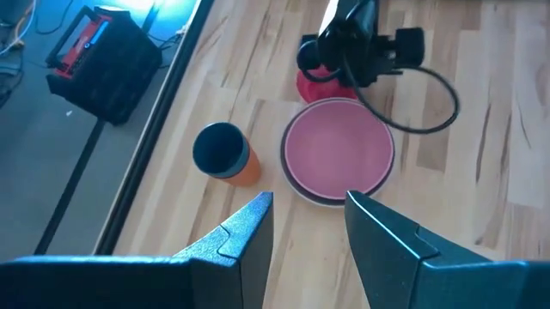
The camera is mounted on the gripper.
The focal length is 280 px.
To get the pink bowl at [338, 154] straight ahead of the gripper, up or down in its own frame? down
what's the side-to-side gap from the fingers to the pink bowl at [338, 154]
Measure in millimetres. 83 millimetres to the right
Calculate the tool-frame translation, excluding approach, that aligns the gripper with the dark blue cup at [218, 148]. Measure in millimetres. 103 millimetres to the left and 79 millimetres down
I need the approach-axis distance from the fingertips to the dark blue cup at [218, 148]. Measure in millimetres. 316 millimetres
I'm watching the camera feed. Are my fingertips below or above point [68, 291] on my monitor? above
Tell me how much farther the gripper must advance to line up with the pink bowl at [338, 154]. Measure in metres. 0.314 metres
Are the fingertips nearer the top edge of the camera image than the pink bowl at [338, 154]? no
